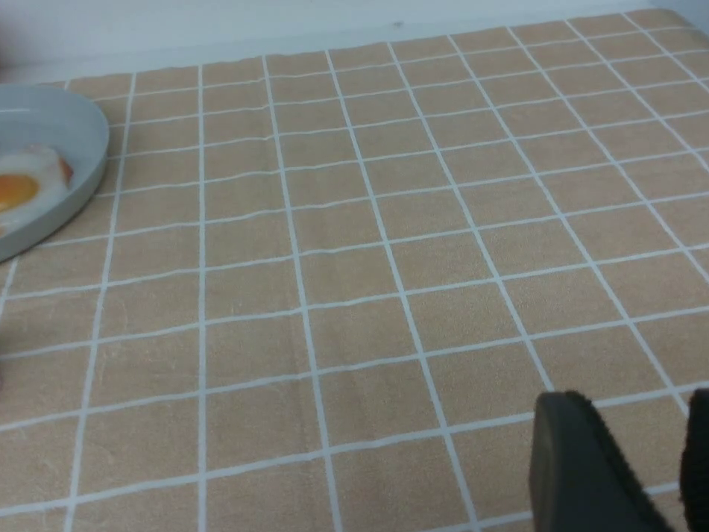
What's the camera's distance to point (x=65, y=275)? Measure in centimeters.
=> 35.0 cm or so.
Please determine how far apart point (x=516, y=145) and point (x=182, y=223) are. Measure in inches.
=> Around 8.0 in.
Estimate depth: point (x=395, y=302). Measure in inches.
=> Close to 12.6 in.
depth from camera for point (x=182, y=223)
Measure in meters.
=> About 0.377 m.
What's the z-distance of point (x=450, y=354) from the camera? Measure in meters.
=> It's roughly 0.294 m from the lens.
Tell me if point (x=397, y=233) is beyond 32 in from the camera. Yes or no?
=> No.
